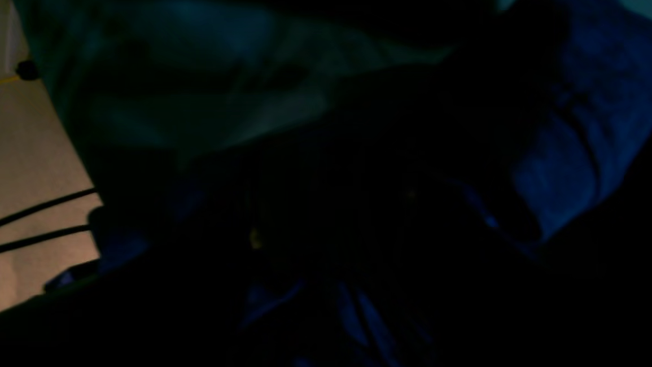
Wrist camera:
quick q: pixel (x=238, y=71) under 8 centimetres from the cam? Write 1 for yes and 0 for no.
0
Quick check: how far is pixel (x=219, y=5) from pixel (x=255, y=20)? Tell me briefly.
approx 1.9 centimetres
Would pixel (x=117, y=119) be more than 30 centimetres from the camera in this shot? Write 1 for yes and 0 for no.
0
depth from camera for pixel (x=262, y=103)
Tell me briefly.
About 15.5 centimetres.
